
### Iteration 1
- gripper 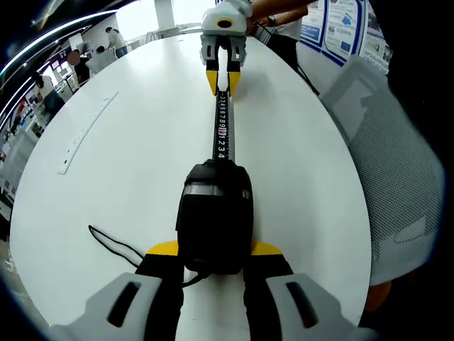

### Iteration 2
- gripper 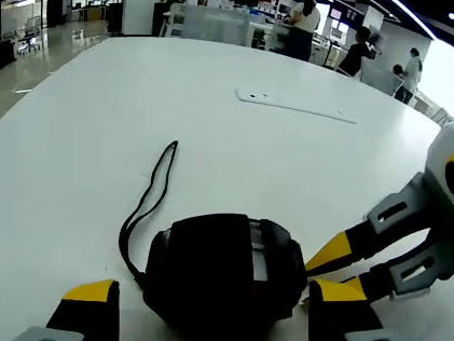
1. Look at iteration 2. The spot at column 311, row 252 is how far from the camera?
19.4 centimeters
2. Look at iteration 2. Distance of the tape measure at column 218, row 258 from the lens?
8.9 centimeters
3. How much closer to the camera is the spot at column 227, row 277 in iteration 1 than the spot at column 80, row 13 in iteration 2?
384.3 centimeters
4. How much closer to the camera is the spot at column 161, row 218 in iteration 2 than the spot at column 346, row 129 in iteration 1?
6.2 centimeters
